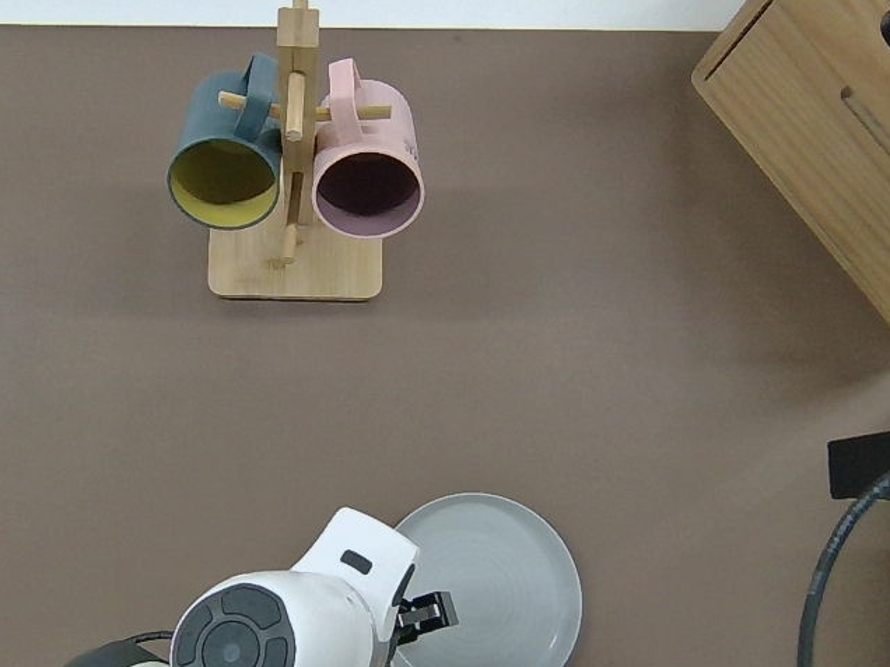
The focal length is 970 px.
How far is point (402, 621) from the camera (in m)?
0.735
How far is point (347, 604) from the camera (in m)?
0.610
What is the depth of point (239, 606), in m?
0.517
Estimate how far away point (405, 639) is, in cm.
75.9
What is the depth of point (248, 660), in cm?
50.5
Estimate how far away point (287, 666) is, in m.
0.503
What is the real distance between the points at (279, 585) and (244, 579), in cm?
1.9
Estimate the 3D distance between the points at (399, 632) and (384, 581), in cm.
10.3
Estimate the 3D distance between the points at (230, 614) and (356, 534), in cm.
16.0
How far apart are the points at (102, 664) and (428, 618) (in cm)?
25.7
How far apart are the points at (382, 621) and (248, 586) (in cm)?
14.0
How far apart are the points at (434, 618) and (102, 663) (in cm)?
25.9
